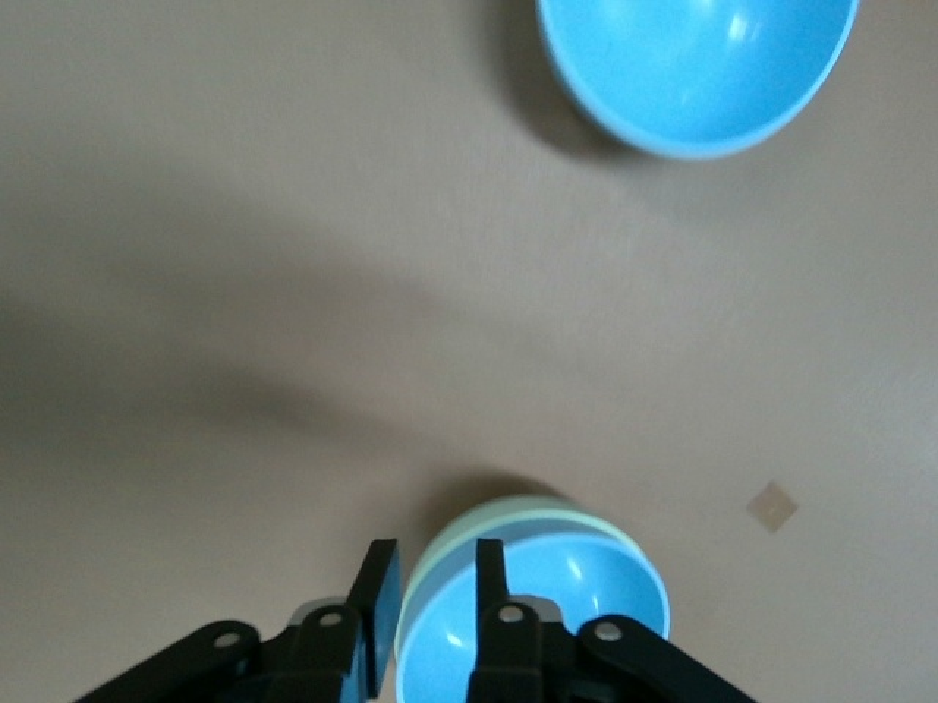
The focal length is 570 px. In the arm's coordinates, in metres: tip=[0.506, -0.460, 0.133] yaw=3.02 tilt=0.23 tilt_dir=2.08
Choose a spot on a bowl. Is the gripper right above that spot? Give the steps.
Bowl: pixel (689, 79)
Where the gripper would land: (416, 404)
Gap right in the picture ≈ 0.132 m
Gap up in the picture ≈ 0.155 m
Picture right, in the arm's axes = (cos(yaw), sin(yaw)) = (cos(3.02), sin(3.02)) = (-0.993, 0.121)
Picture up, in the arm's axes = (-sin(yaw), cos(yaw)) = (-0.121, -0.993)
Move = gap right × picture right + gap up × picture up = 0.132 × (-0.993, 0.121) + 0.155 × (-0.121, -0.993) = (-0.150, -0.138) m
New position = tip + move = (0.506, -0.460) + (-0.150, -0.138) = (0.356, -0.598) m
Distance to move = √((-0.150)² + (-0.138)²) = 0.204 m
Lined up (within 0.02 m)? 0.204 ≥ 0.02, so no
